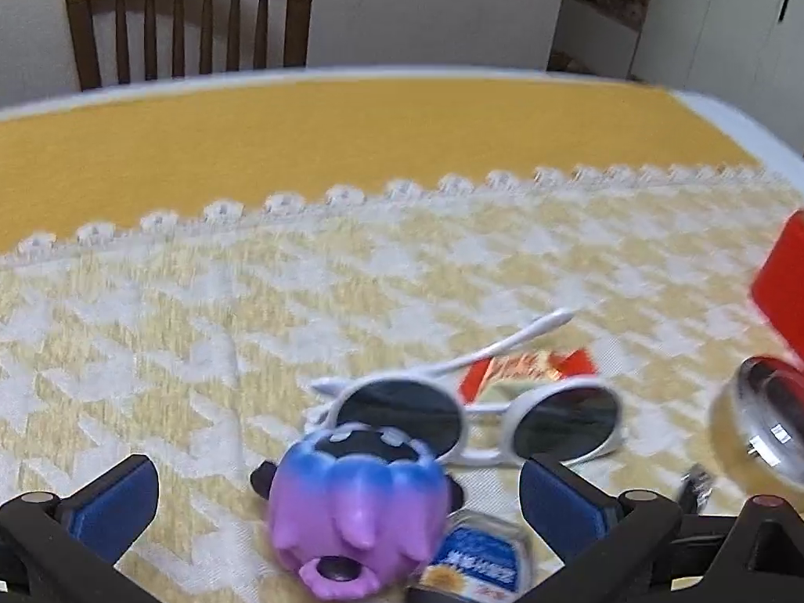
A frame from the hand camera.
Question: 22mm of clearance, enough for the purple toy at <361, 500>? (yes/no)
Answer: No

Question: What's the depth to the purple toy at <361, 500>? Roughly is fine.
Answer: 15cm

